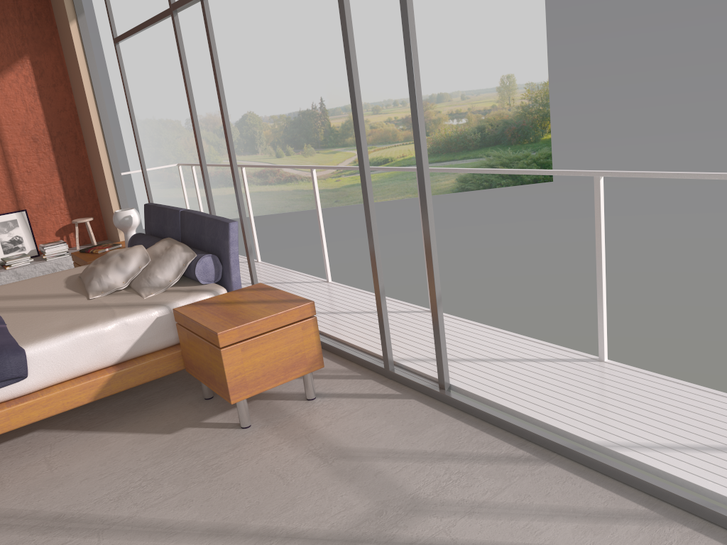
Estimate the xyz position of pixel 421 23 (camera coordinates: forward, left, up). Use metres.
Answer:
(22.34, -2.05, 8.83)

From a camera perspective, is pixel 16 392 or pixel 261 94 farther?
pixel 261 94

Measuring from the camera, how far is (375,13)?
22.3m

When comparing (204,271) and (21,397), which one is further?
(204,271)

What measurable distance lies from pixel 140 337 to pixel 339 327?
1340 millimetres

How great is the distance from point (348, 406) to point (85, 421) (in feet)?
5.02

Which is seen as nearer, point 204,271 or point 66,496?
point 66,496

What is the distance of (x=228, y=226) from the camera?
12.8ft

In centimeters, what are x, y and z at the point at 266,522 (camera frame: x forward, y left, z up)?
(251, 39, -100)

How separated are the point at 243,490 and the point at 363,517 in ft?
1.93

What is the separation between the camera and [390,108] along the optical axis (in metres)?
23.2

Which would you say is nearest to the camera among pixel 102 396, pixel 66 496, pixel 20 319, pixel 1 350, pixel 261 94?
pixel 66 496

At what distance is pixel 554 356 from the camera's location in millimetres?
3468

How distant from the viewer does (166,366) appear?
3.61 metres

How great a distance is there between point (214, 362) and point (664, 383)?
2.21 m

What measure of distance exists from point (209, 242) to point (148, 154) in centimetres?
2171

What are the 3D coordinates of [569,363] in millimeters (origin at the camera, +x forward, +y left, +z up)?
(3362, -1098, -487)

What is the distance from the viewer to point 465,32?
73.3ft

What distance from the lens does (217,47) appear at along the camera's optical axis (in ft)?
75.3

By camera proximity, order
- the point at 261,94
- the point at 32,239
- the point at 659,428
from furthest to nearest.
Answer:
1. the point at 261,94
2. the point at 32,239
3. the point at 659,428

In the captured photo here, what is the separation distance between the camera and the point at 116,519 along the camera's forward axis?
104 inches

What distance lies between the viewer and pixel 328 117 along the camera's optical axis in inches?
921

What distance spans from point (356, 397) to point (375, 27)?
21217 mm
